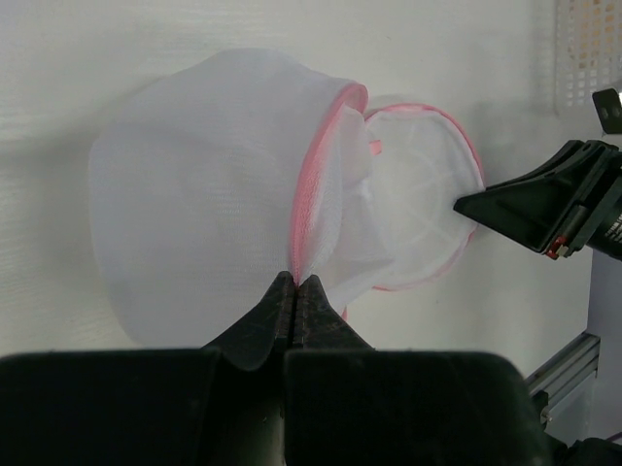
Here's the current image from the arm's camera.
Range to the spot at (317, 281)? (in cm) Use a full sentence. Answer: The spot at (317, 281) appears at a camera distance of 13.0 centimeters.
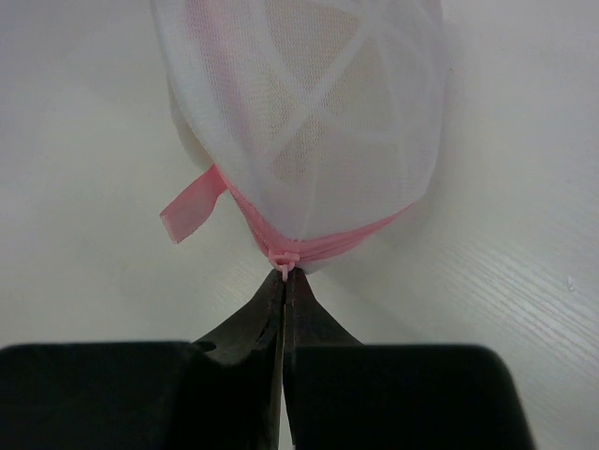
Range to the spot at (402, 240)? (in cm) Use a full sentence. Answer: The spot at (402, 240) appears at a camera distance of 21.7 centimeters.
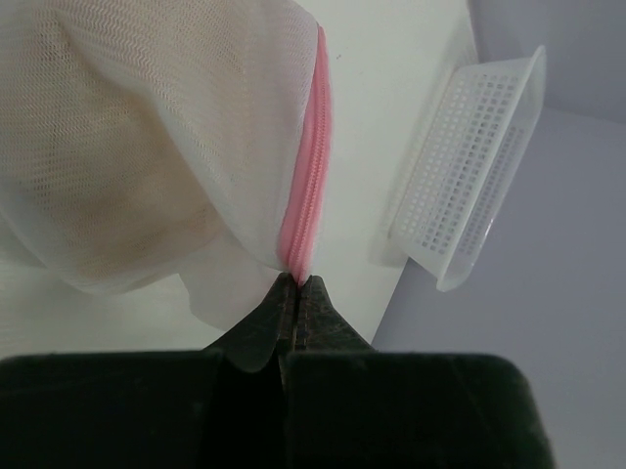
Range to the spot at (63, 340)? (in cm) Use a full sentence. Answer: The spot at (63, 340) appears at a camera distance of 21.4 centimeters.
